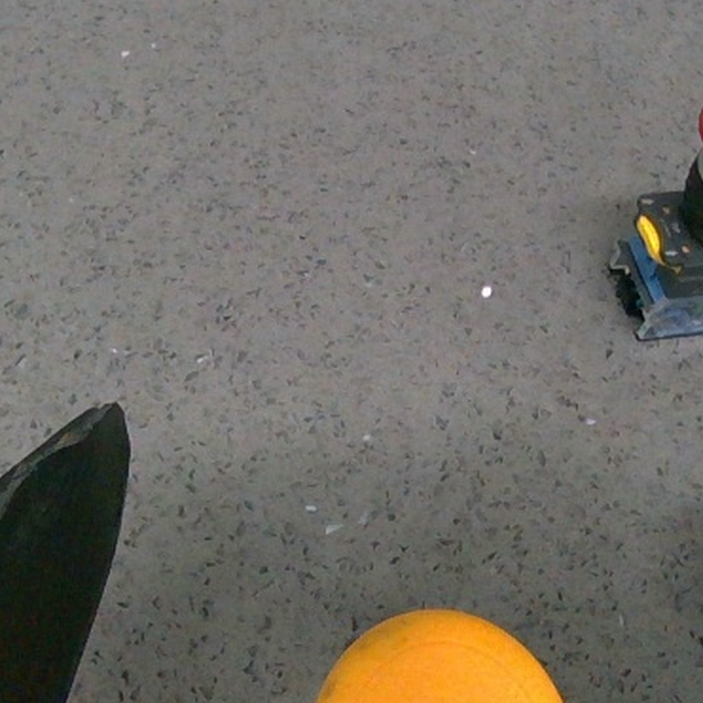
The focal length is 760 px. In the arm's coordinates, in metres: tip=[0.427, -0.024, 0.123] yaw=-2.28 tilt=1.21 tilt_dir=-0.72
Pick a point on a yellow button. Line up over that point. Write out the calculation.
Yellow button: pixel (436, 658)
Where the gripper would land: (370, 622)
Error right in the image ≈ 0.005 m
Error up in the image ≈ -0.024 m
Image right, in the arm's axes = (cos(yaw), sin(yaw)) = (cos(-2.28), sin(-2.28)) = (-0.651, -0.759)
Image up, in the arm's axes = (-sin(yaw), cos(yaw)) = (0.759, -0.651)
Move = error right × image right + error up × image up = 0.005 × (-0.651, -0.759) + (-0.024) × (0.759, -0.651) = (-0.021, 0.012) m
New position = tip + move = (0.427, -0.024) + (-0.021, 0.012) = (0.406, -0.012) m
Distance to move = √((-0.021)² + 0.012²) = 0.024 m
Lined up before moving (within 0.02 m)? 0.024 ≥ 0.02, so no
